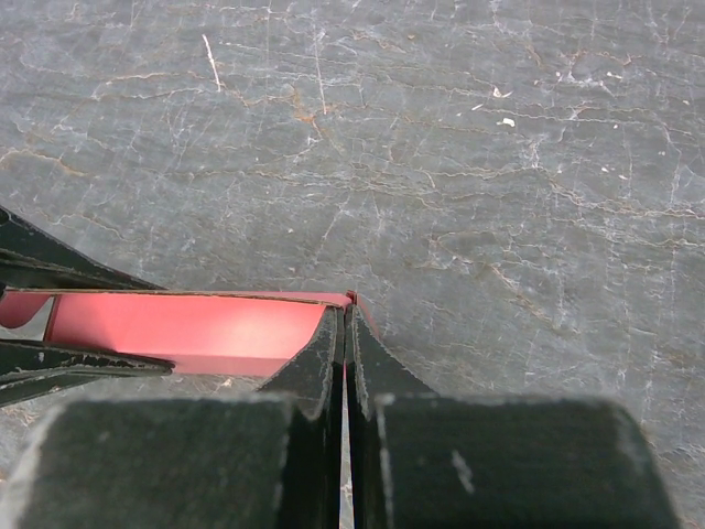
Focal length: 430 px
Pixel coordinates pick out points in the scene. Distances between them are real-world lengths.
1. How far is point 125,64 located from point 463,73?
0.273 m
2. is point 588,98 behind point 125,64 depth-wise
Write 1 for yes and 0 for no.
0
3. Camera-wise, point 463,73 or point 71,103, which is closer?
point 463,73
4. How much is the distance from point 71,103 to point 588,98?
0.387 m
